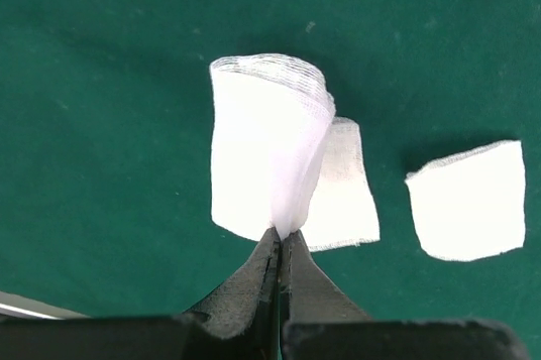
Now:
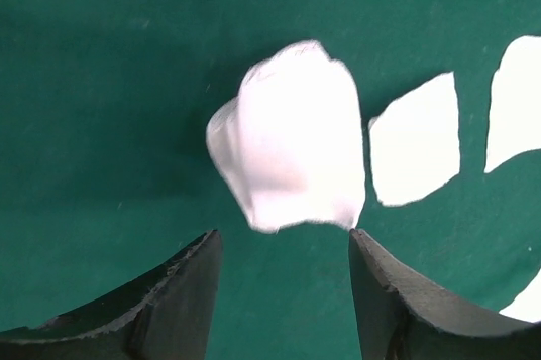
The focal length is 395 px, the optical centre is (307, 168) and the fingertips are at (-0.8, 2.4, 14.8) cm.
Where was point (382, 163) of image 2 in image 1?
[423, 214]
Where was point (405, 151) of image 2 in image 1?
[451, 210]
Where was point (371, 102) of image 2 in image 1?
[419, 154]
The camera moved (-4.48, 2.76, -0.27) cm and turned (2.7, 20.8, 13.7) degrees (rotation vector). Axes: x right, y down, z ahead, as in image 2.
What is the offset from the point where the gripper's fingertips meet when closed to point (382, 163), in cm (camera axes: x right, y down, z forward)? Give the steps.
Match in image 1: (423, 214)
Lens distortion: small
Without the rotation = (423, 214) rotated by (-2.7, -20.8, -13.7) degrees = (287, 220)
Shift in x = 287 - 382 = -95 px
Pixels from centre = 287 - 307 = -20 px
Depth = (focal length * move right - pixels from centre * move ahead) / shift = (395 * (-4.48) - (-20) * (-0.27)) / (-95) = (-1769.6 - 5.4) / (-95) = -1775 / (-95) = 18.7 cm
Right of the camera = (x - centre x) * depth / focal length = (382 - 307) * 18.7 / 395 = 3.6 cm
Down from the camera = (y - centre y) * depth / focal length = (163 - 168) * 18.7 / 395 = -0.2 cm
Offset = (right, down, depth) - fingertips = (3.6, -0.2, 18.7) - (-0.8, 2.4, 14.8) = (4.4, -2.6, 3.9) cm
Between the fingers? no
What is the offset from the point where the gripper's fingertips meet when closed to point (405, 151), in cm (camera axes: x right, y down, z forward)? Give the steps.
Match in image 1: (451, 210)
Lens distortion: small
Without the rotation = (451, 210) rotated by (-2.7, -20.8, -13.7) degrees = (311, 209)
Shift in x = 311 - 405 = -94 px
Pixels from centre = 311 - 307 = 4 px
Depth = (focal length * move right - pixels from centre * move ahead) / shift = (395 * (-4.48) - 4 * (-0.27)) / (-94) = (-1769.6 - (-1.08)) / (-94) = -1768.52 / (-94) = 18.8 cm
Right of the camera = (x - centre x) * depth / focal length = (405 - 307) * 18.8 / 395 = 4.7 cm
Down from the camera = (y - centre y) * depth / focal length = (151 - 168) * 18.8 / 395 = -0.8 cm
Offset = (right, down, depth) - fingertips = (4.7, -0.8, 18.8) - (-0.8, 2.4, 14.8) = (5.5, -3.2, 4.0) cm
Between the fingers? no
